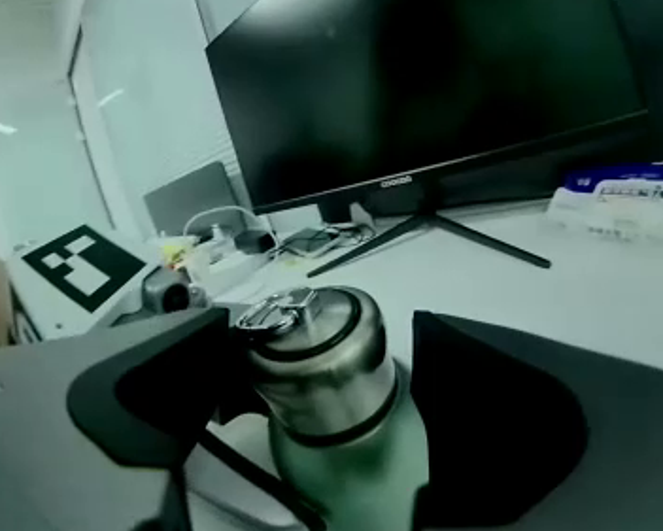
From the camera, how far is point 182,189? About 94.1 cm.
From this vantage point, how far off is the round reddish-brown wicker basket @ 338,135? I can't find the round reddish-brown wicker basket in this picture.
Nearer to camera: point 85,184, or point 541,201? Point 541,201.
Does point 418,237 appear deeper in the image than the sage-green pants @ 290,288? I can't find the sage-green pants in this picture.
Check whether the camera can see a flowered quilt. No.
